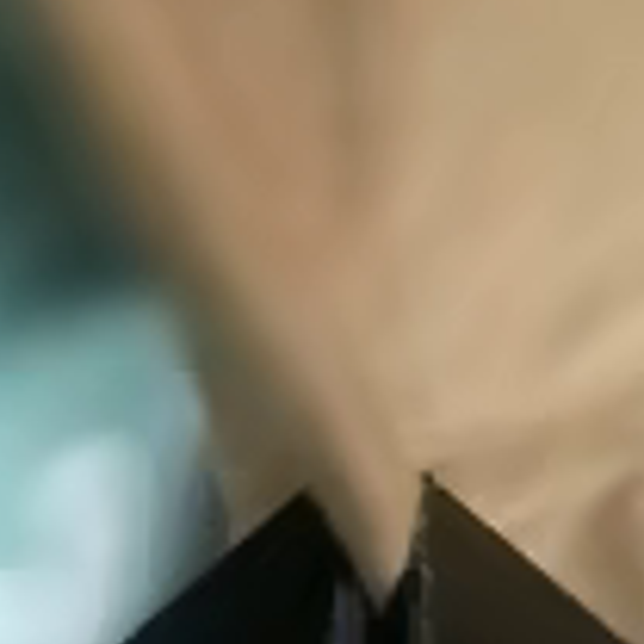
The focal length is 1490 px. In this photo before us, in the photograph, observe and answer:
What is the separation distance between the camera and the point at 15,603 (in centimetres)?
20.4

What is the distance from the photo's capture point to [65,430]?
0.197 m

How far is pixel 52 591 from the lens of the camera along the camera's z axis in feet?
0.683

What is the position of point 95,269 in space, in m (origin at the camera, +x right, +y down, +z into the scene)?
(-0.028, -0.007, 0.188)

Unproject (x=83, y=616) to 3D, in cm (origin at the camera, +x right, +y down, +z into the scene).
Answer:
(-3.4, 4.2, 21.5)

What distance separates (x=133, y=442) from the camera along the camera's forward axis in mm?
207

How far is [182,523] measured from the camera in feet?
0.732

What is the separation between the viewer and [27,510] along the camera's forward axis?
198 mm

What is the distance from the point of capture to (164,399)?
0.208 metres

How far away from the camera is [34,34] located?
0.165 metres

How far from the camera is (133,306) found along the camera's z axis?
0.642 feet
